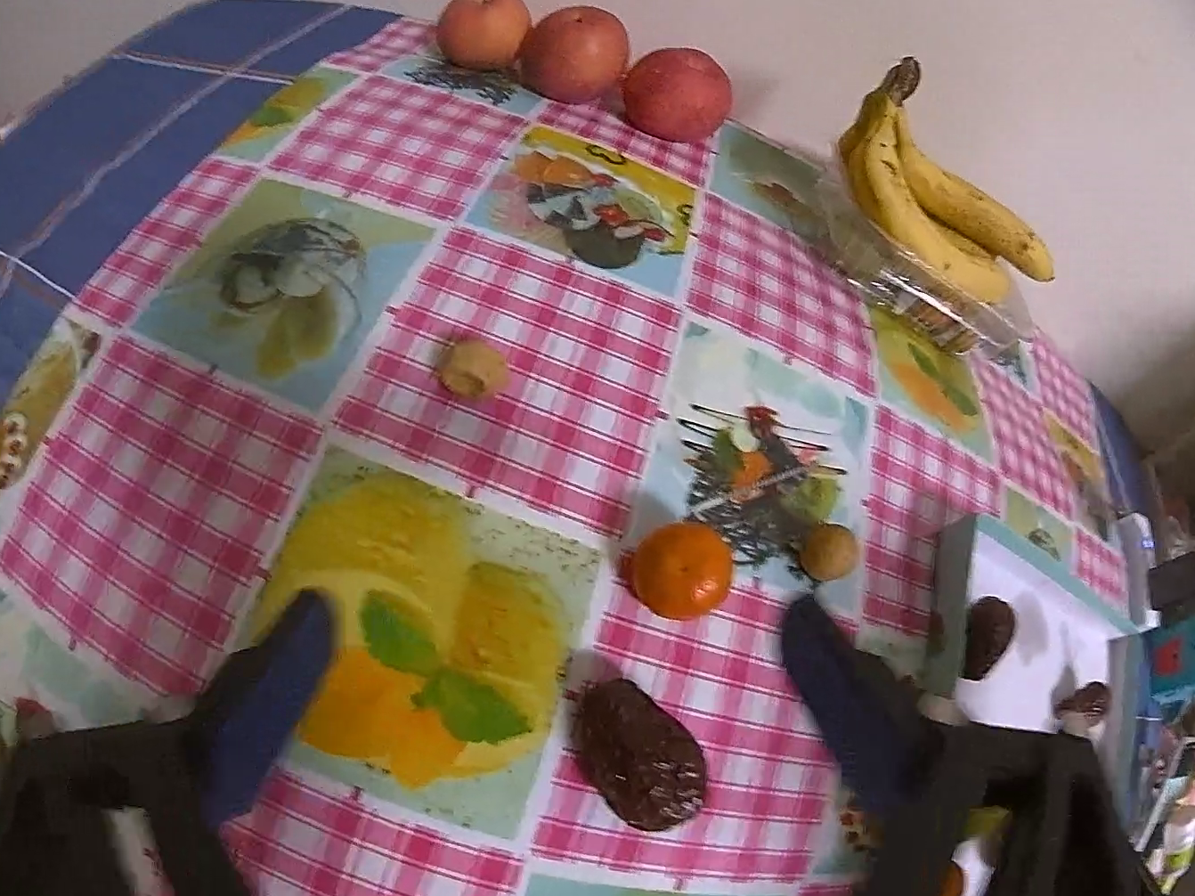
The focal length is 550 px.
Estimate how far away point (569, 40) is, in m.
0.301
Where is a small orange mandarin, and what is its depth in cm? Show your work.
Position in the image: (683, 569)
Edges: (646, 607), (719, 534)
Size in pixels = √((719 − 646)² + (607 − 534)²) = 103 px
Actual size ≈ 3.6 cm
Depth = focal length × actual size / size in pixels = 550 × 3.6 / 103 = 19.2 cm
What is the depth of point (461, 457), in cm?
20.8
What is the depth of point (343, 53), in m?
0.322
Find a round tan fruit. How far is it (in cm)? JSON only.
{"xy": [828, 551], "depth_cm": 20.5}
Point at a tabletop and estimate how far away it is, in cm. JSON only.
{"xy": [401, 164], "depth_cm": 27.1}
